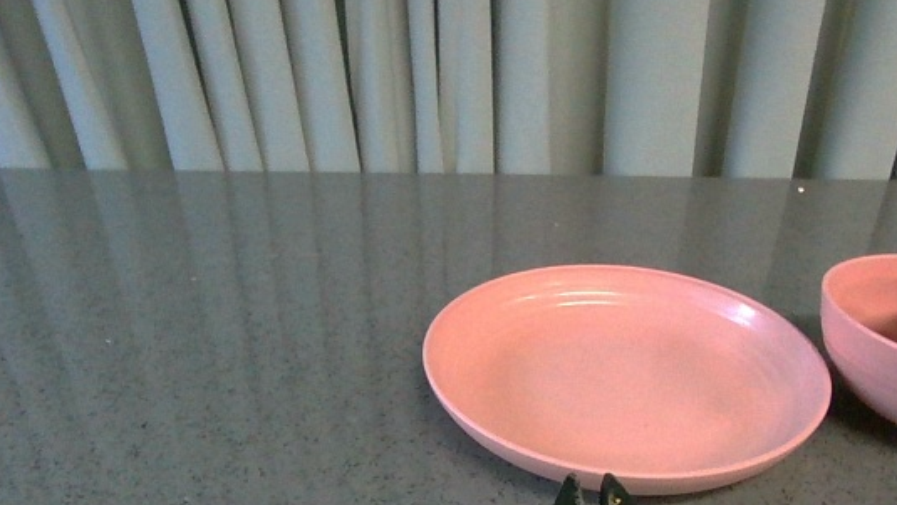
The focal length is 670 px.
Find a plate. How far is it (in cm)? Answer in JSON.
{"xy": [659, 380], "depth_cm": 35.2}
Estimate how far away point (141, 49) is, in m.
0.661
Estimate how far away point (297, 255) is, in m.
0.515
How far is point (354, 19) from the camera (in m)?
0.636
